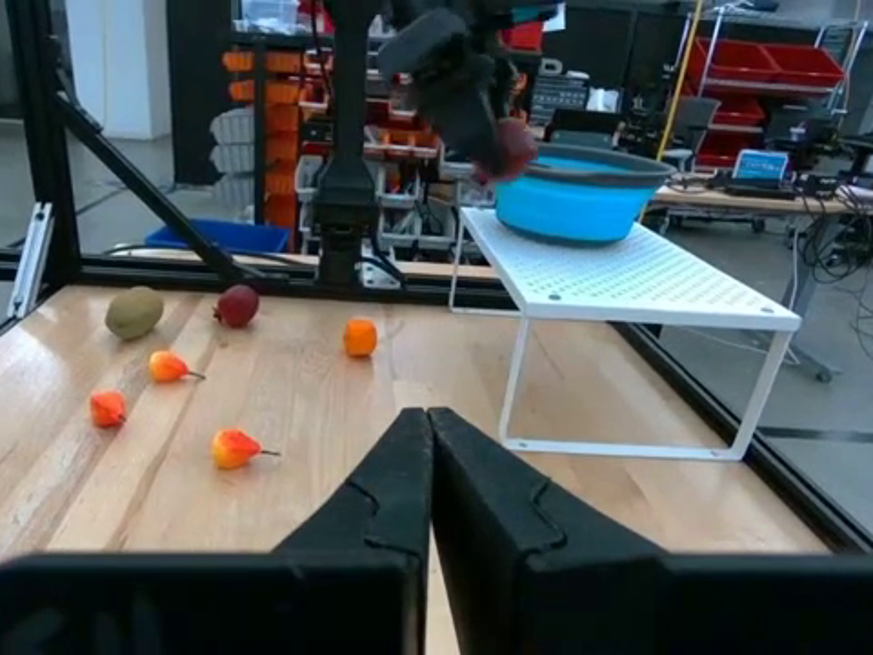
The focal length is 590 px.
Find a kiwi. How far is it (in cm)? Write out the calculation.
Position in the image: (135, 308)
Endpoints: (108, 313), (162, 313)
Apparent size = 162 − 108 = 54 px
True size ≈ 5.6 cm
Distance from the camera = focal length × true size ÷ apparent size = 590 × 5.6 ÷ 54 = 61.2 cm
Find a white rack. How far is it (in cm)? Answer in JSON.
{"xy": [637, 281], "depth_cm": 50.7}
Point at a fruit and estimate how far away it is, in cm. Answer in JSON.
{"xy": [237, 308], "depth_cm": 67.2}
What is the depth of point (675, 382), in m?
0.620
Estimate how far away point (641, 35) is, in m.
3.938
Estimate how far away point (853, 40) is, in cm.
437.2
